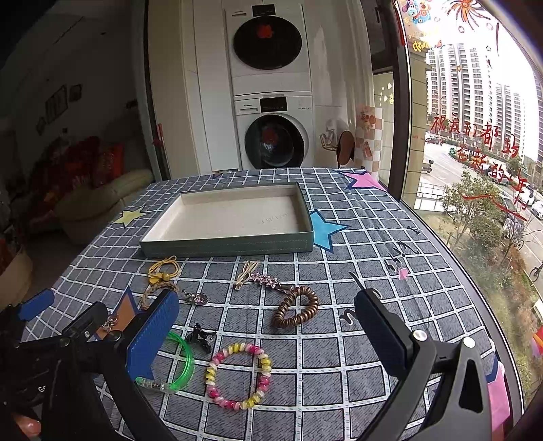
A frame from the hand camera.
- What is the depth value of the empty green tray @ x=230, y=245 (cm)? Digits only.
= 30.6
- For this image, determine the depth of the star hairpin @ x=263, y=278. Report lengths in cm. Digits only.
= 26.5
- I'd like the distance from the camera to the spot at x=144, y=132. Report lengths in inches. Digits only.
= 47.4
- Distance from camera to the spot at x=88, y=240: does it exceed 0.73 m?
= Yes.
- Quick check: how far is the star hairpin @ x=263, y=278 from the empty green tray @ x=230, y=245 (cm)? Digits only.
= 7.4
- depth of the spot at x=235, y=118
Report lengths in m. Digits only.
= 1.424
